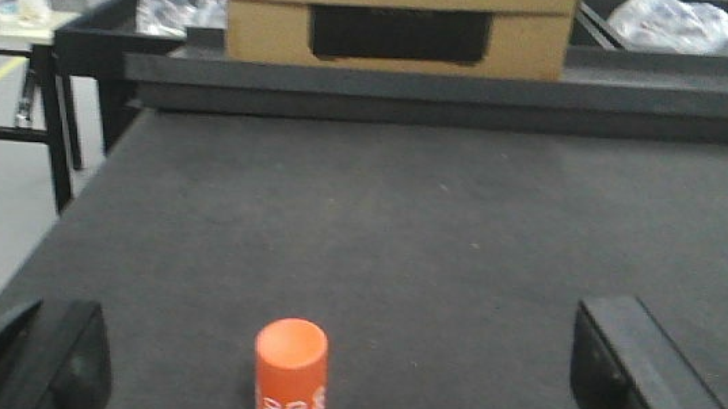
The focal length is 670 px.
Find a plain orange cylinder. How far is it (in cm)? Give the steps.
Location: (290, 346)
Edges: (256, 387), (326, 387)
Apparent size = 326 - 256 = 70 px
Physical size ≈ 4.5 cm
Distance = focal length * physical size / apparent size = 670 * 4.5 / 70 = 43.1 cm
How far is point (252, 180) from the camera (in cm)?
76.7
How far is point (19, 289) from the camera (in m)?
0.592
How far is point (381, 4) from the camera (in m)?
0.861
